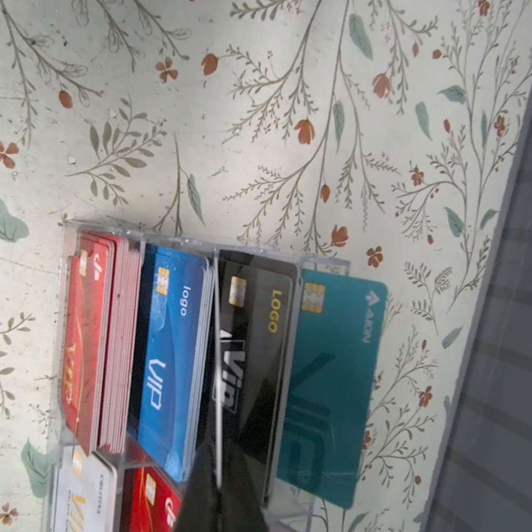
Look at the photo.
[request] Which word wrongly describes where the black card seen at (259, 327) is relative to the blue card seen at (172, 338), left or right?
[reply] Left
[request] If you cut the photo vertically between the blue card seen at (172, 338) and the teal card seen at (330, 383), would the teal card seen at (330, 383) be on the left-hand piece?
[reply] No
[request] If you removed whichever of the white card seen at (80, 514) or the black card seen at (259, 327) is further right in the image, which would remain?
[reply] The white card
